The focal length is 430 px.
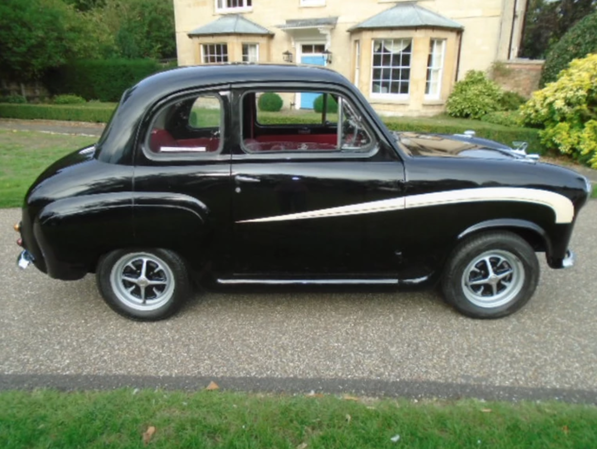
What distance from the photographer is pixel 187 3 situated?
19.5m

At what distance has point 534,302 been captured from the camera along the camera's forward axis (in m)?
3.74

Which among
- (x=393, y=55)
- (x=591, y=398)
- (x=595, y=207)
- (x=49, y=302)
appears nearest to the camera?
(x=591, y=398)

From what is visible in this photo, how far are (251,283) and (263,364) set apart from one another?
67 centimetres

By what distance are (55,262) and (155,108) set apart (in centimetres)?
138

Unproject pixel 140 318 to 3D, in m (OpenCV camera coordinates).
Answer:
(-1.26, 0.75, 3.42)

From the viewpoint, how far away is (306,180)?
310cm

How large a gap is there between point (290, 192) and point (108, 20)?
36636mm

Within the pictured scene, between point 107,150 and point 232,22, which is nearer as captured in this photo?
point 107,150

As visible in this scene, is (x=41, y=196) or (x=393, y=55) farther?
(x=393, y=55)

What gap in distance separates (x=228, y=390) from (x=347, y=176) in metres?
1.65

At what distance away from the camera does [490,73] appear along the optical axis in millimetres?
15711

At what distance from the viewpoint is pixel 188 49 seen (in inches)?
782

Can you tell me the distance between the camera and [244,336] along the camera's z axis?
3256 millimetres

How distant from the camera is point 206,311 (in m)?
3.59

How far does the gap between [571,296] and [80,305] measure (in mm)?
4294

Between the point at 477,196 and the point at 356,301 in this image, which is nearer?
the point at 477,196

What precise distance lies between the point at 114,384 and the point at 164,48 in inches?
1564

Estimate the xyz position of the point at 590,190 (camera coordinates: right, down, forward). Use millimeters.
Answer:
(2310, -269, 3393)

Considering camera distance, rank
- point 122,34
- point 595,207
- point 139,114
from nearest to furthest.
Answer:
point 139,114, point 595,207, point 122,34

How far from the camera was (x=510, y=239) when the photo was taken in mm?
3283

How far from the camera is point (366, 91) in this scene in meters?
16.3

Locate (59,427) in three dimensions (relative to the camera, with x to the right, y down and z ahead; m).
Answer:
(-1.29, 1.10, 2.31)
